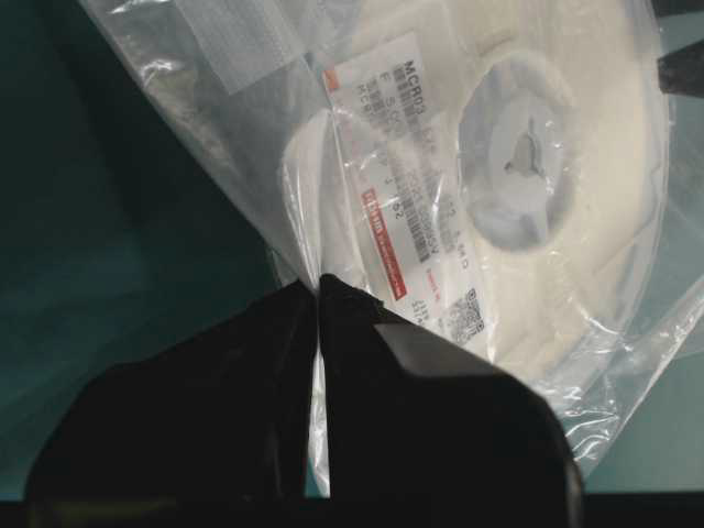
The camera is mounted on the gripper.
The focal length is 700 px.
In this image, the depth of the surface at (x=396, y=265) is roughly 18.6 centimeters.
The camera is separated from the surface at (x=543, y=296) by 22.4 centimeters.
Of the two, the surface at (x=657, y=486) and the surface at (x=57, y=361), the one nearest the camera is the surface at (x=57, y=361).
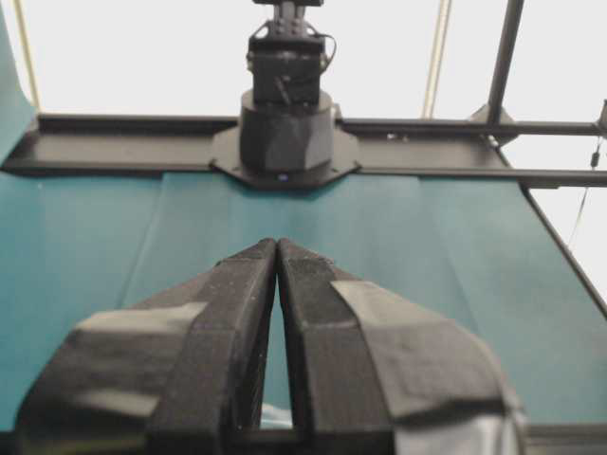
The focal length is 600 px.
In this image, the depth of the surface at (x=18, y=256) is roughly 65.3 centimeters.
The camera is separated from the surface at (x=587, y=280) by 62.7 centimeters.
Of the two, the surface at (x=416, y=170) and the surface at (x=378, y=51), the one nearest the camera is the surface at (x=416, y=170).
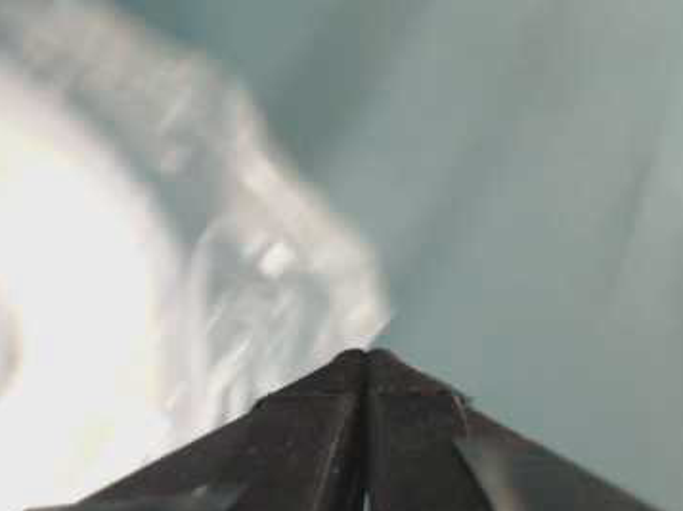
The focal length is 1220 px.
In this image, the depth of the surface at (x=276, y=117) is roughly 43.9 centimeters.
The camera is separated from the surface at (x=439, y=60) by 51.6 centimeters.
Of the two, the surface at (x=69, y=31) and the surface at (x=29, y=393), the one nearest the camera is the surface at (x=29, y=393).
